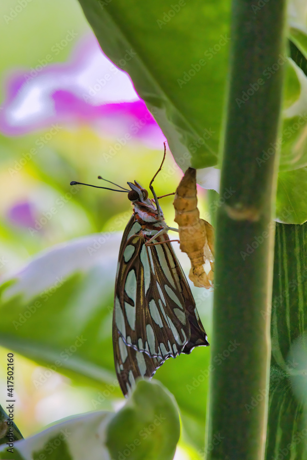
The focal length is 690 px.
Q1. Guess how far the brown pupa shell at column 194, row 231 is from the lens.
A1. 13.4 centimetres

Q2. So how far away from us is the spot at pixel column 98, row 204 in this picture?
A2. 25.9 centimetres

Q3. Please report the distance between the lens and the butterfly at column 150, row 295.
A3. 19.1 centimetres

